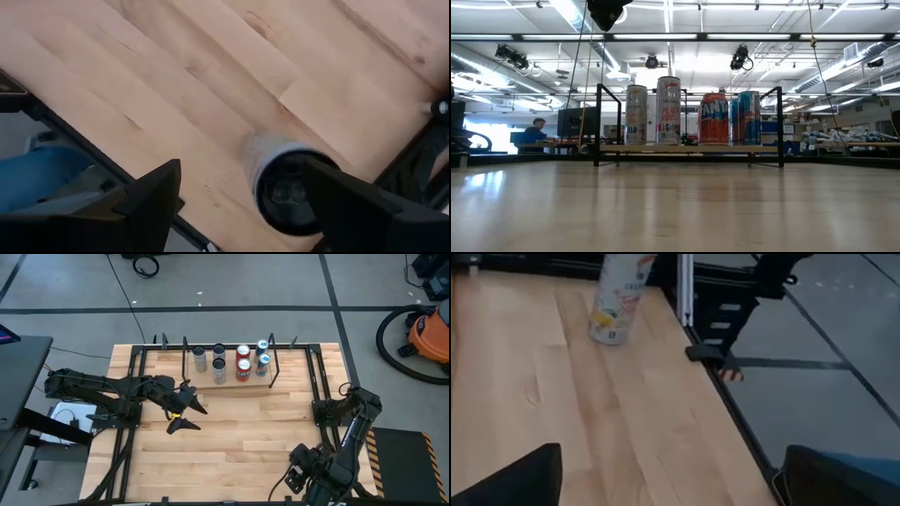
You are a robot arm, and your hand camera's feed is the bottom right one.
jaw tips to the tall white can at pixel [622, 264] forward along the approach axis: 389 mm
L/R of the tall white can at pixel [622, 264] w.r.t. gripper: left
